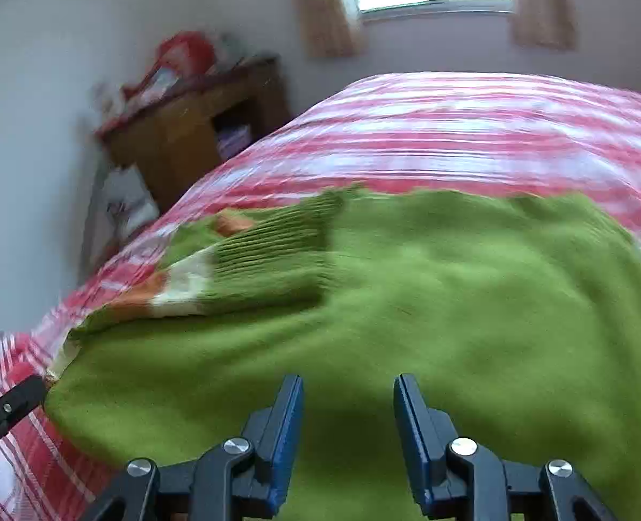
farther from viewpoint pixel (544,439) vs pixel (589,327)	pixel (589,327)
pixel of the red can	not visible
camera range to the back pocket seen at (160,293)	no back pocket visible
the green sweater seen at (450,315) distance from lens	16 centimeters
